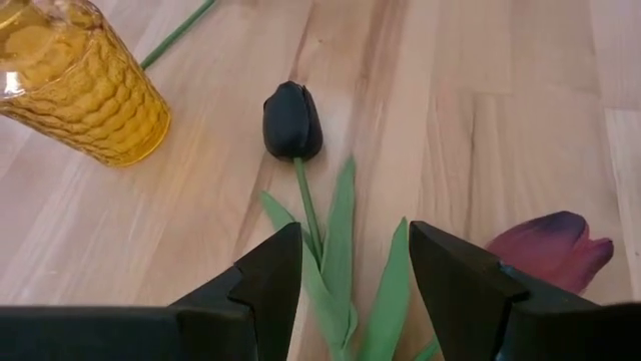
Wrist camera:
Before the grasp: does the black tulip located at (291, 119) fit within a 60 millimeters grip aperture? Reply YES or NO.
YES
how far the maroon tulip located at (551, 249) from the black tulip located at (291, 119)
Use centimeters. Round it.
roughly 13 centimeters
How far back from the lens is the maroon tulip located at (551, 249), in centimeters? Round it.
roughly 12 centimeters
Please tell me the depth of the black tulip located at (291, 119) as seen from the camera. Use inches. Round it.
roughly 7 inches
